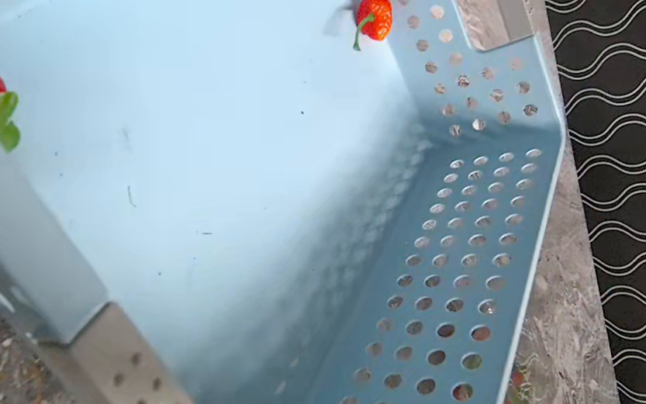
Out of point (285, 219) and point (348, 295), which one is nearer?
point (285, 219)

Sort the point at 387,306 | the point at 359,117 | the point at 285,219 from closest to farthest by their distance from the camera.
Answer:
the point at 285,219, the point at 387,306, the point at 359,117

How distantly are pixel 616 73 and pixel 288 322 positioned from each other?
634 millimetres

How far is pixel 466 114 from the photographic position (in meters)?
0.351

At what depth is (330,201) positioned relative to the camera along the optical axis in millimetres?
276

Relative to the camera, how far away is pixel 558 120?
334mm

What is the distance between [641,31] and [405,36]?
485 mm

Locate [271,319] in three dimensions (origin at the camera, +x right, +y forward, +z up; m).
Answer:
(-0.024, 0.229, -0.049)

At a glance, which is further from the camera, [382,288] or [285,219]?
[382,288]

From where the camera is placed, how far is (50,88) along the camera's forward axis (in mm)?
160

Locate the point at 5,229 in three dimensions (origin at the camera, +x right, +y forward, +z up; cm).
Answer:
(-5.0, 7.7, -0.4)

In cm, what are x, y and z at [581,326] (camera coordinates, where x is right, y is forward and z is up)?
(29.2, 62.5, -13.5)

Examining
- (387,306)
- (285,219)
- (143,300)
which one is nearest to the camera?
(143,300)

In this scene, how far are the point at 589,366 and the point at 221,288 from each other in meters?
0.568

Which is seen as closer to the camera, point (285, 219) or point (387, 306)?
point (285, 219)

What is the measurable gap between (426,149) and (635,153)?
0.467 m

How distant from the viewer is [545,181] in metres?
0.307

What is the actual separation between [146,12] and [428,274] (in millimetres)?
180

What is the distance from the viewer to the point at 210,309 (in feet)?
0.669

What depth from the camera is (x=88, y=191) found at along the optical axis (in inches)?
6.60

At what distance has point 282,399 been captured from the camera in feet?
0.735

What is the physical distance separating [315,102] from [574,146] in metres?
0.578

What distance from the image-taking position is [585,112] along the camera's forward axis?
0.728 metres
